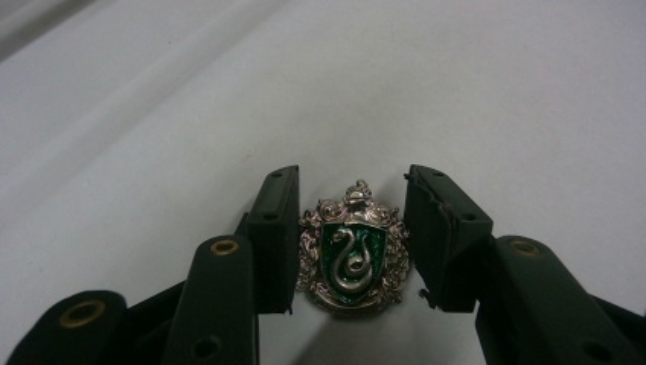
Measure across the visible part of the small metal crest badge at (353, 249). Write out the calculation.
Real size ~ 3.5 cm
Edge pixels: (353, 186), (353, 314)
Size in pixels = 314 - 186 = 128 px
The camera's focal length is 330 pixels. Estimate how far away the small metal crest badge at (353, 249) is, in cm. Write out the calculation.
Depth = focal length * real size / size in pixels = 330 * 3.5 / 128 = 9.0 cm
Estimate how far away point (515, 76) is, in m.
0.133
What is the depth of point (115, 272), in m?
0.106
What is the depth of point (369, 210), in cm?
8.5
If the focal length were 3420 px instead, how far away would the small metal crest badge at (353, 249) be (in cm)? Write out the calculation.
Depth = focal length * real size / size in pixels = 3420 * 3.5 / 128 = 93.5 cm
